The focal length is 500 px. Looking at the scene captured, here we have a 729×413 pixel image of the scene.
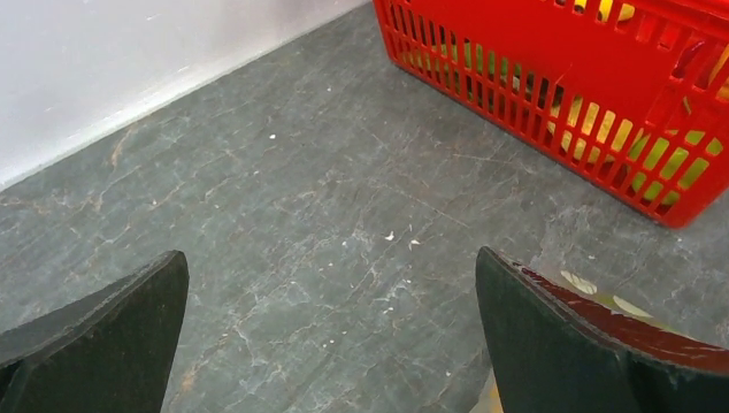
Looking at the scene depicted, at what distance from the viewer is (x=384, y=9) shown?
558mm

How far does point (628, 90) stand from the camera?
0.381 metres

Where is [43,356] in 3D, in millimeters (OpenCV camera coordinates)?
(-50, 23, 75)

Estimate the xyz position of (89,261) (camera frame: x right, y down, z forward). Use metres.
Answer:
(-0.301, 0.060, 0.525)

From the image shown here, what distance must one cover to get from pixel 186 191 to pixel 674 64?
0.475 m

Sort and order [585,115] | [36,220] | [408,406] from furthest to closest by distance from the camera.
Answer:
[36,220], [585,115], [408,406]

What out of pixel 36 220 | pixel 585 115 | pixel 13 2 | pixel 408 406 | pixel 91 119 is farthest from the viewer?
pixel 91 119

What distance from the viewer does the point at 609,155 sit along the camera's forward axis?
46.3cm

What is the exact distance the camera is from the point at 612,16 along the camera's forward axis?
1.129 feet

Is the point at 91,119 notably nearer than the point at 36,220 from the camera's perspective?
No

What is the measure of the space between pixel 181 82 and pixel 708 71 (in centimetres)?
58.8

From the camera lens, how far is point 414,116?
584 mm

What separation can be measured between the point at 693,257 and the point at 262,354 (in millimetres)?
390

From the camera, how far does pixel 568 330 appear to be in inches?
3.67

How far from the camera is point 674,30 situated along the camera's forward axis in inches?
13.72

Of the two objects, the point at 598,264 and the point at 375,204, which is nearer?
the point at 598,264

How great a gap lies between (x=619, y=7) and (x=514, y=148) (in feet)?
0.709

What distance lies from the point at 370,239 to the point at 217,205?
18.0 centimetres

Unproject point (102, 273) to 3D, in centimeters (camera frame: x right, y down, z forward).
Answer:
(-28.0, 7.1, 51.5)

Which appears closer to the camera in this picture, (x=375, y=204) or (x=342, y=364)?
(x=342, y=364)

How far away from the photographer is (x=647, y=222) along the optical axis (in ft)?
1.548

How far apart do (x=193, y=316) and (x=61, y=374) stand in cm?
42.0

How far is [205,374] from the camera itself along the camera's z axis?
44.0 centimetres
